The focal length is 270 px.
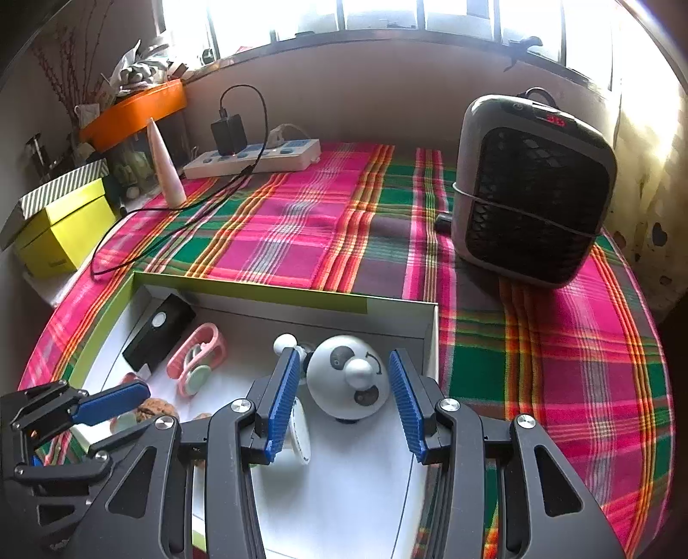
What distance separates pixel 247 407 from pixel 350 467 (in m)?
0.07

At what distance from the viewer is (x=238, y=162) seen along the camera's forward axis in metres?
0.35

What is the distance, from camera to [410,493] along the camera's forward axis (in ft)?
0.32

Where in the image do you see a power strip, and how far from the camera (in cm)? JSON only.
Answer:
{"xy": [292, 159], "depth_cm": 33.1}

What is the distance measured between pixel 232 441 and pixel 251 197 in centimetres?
29.4

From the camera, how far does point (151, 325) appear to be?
152mm

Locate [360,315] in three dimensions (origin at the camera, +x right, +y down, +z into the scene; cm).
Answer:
(1.0, 1.5, 14.8)

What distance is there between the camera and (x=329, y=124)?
42.6 cm

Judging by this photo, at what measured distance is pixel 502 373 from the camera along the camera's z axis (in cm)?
13.4

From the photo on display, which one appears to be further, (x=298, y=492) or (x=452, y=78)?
(x=452, y=78)

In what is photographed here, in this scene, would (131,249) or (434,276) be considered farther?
(131,249)

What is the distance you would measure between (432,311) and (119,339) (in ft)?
0.79

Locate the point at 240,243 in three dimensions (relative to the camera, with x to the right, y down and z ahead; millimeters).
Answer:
(-97, -43, 238)

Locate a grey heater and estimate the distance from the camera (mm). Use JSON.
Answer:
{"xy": [533, 189], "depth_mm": 122}

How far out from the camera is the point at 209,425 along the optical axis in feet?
0.21

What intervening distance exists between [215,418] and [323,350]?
69mm

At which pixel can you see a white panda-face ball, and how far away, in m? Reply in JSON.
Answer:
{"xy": [348, 379], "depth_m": 0.121}

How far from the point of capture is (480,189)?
0.472 feet

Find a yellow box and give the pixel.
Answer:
[64,232]

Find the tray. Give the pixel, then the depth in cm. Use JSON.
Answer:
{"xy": [257, 293], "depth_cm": 15.5}

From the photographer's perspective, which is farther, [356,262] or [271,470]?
[356,262]

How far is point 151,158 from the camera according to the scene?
0.40 meters
